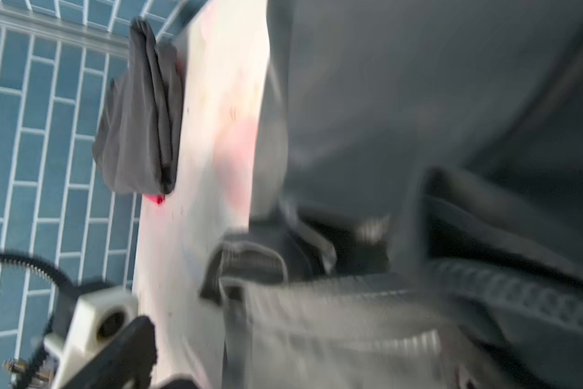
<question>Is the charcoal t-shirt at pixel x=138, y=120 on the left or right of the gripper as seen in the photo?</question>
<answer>left</answer>
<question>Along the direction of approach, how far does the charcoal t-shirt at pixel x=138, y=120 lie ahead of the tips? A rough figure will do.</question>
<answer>0.35 meters</answer>
